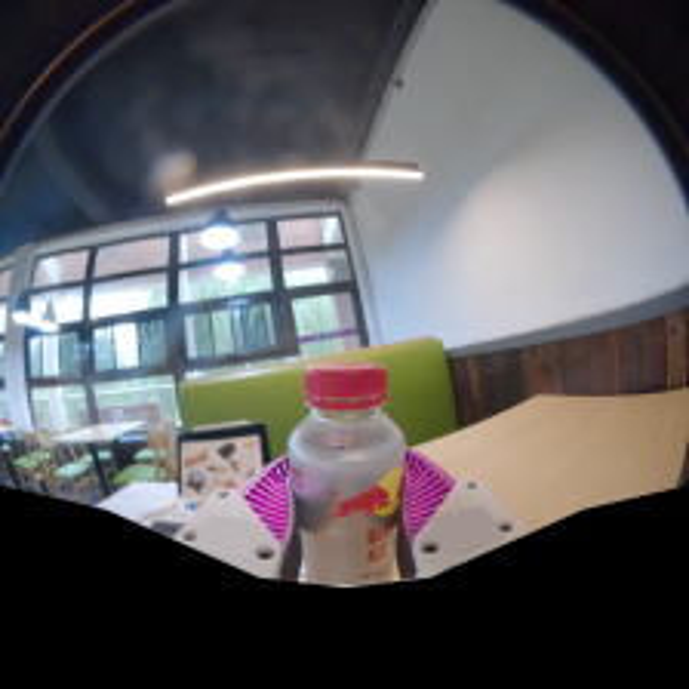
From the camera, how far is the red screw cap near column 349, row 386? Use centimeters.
9.8 centimeters.
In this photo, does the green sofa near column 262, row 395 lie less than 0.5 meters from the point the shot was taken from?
No.
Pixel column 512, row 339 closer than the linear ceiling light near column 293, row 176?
Yes.
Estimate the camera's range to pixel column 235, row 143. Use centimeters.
194.2 centimeters.
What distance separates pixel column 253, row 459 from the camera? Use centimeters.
54.2 centimeters.
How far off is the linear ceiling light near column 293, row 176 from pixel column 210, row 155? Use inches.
78.0 inches.
